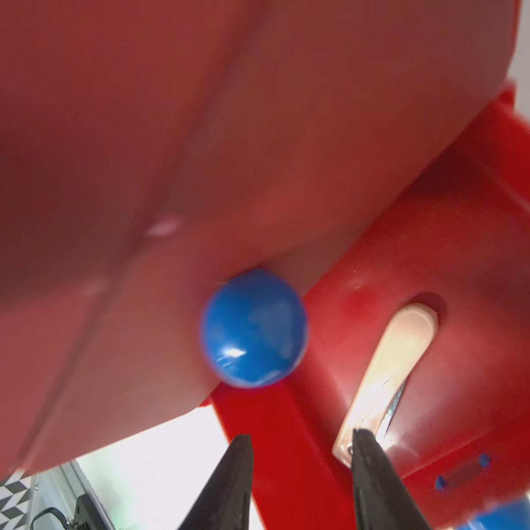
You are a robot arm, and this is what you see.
Distance from the fingertips to the round blue knob at <254, 319>: 4.4cm.
